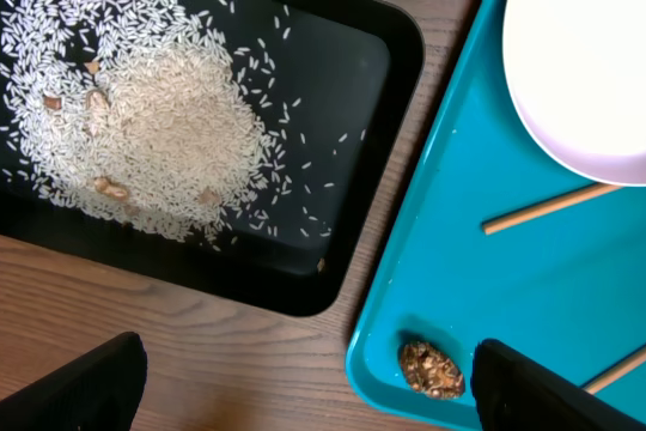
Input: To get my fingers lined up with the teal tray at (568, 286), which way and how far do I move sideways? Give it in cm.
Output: right: 18.8 cm
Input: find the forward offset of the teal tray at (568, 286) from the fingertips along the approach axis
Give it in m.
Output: around 0.159 m
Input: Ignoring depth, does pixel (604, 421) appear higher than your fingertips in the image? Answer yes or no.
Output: no
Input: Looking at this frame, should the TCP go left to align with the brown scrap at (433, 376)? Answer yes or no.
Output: no
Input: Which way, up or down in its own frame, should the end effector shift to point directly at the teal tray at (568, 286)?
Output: down
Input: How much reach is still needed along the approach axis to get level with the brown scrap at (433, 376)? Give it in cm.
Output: around 12.8 cm
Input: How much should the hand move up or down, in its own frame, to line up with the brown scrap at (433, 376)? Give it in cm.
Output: down: 15.3 cm
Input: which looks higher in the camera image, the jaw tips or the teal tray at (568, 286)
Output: the teal tray at (568, 286)
